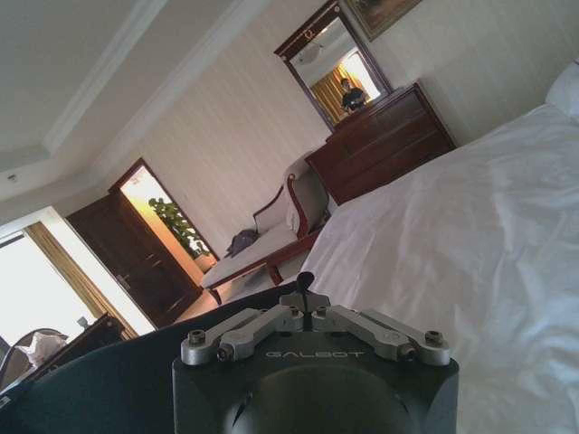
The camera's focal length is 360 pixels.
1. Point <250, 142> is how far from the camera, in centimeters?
399.2 centimeters
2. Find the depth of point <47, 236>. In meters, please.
4.660 meters
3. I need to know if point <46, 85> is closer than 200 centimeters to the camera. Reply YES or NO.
NO
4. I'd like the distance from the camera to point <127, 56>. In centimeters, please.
309.4 centimeters
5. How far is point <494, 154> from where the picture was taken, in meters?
1.176 meters
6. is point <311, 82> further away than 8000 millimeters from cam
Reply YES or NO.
NO
